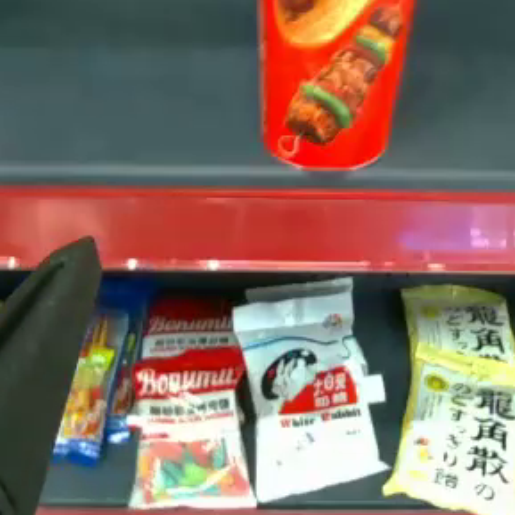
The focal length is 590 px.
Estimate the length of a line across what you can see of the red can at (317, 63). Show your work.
Actual span ≈ 6.1 cm
Edge pixels: (262, 63), (401, 63)
Apparent span = 401 − 262 = 139 px
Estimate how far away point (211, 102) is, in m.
0.334
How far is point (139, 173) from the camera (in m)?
0.285
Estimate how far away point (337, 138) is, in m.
0.272
